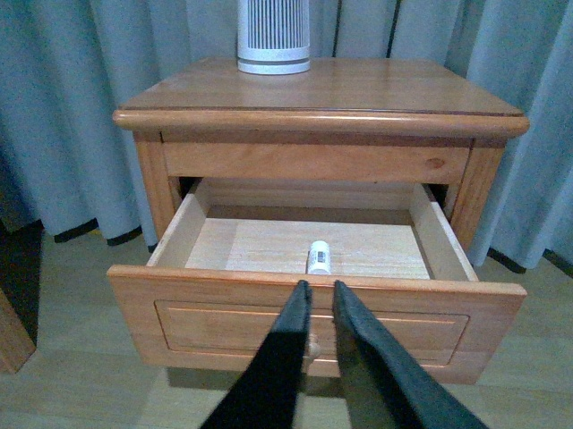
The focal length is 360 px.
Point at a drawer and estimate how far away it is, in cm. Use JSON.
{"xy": [221, 297], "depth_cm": 32.8}
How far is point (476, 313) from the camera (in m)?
0.309
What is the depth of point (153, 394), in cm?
61.4
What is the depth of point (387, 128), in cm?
40.9
